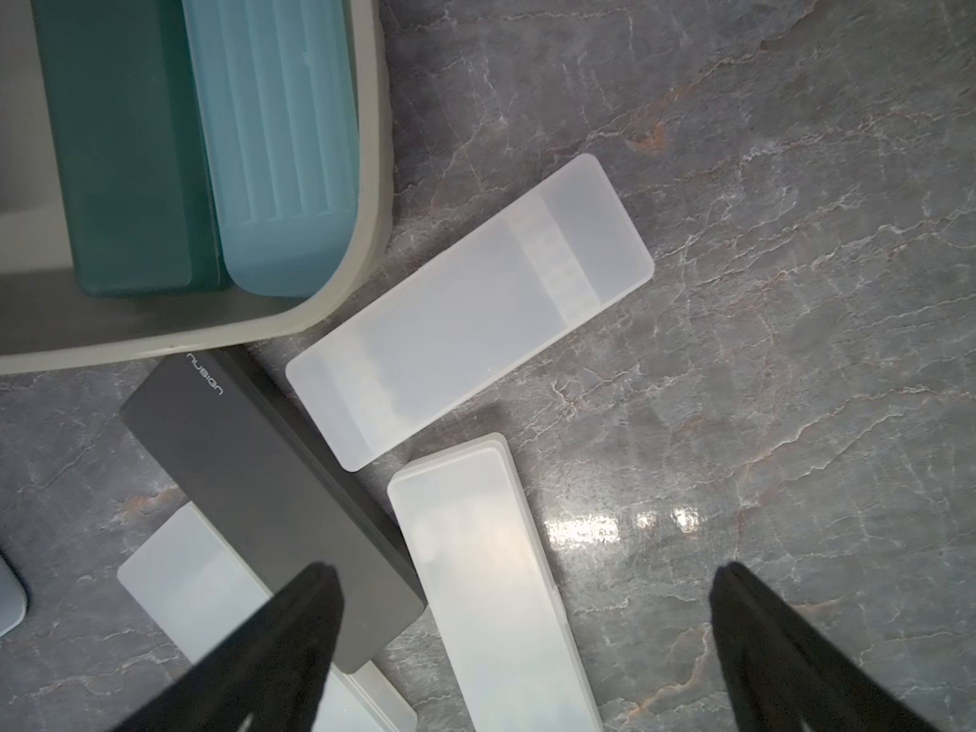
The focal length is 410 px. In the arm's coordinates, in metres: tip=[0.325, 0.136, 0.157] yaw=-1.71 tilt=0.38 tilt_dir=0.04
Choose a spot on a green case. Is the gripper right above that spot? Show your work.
Green case: at (113, 47)
Going straight down, the gripper lands at: (538, 426)
Error right in the image: about -0.211 m
Error up in the image: about 0.180 m
Image right, in the arm's axes = (cos(yaw), sin(yaw)) = (cos(-1.71), sin(-1.71)) = (-0.139, -0.990)
Image up, in the arm's axes = (-sin(yaw), cos(yaw)) = (0.990, -0.139)
Move = error right * image right + error up * image up = -0.211 * (-0.139, -0.990) + 0.180 * (0.990, -0.139) = (0.208, 0.184) m
New position = tip + move = (0.325, 0.136) + (0.208, 0.184) = (0.533, 0.320) m
Length of the move = sqrt(0.208^2 + 0.184^2) = 0.278 m
Lined up (within 0.02 m)? 0.278 >= 0.02, so no
